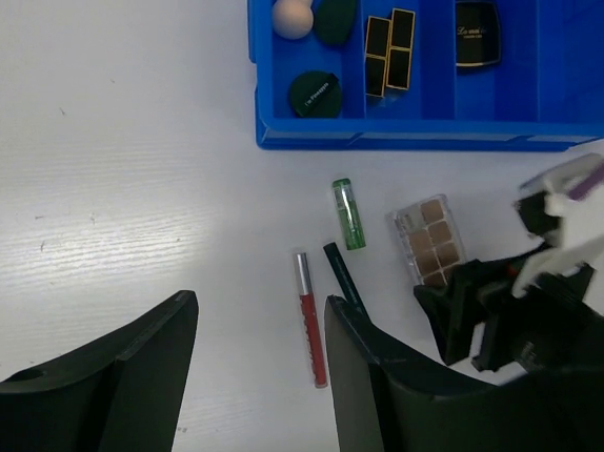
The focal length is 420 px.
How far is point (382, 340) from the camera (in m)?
0.098
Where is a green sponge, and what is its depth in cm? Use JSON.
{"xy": [334, 16], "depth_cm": 36.9}
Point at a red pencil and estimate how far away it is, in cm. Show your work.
Pixel: (306, 293)
Opposite edges: (299, 254), (321, 387)
Size in pixels = √((321 − 299)² + (387 − 254)²) = 135 px
Actual size ≈ 13.0 cm
Depth = focal length × actual size / size in pixels = 420 × 13.0 / 135 = 40.4 cm
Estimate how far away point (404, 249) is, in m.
0.409
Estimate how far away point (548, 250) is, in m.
0.244
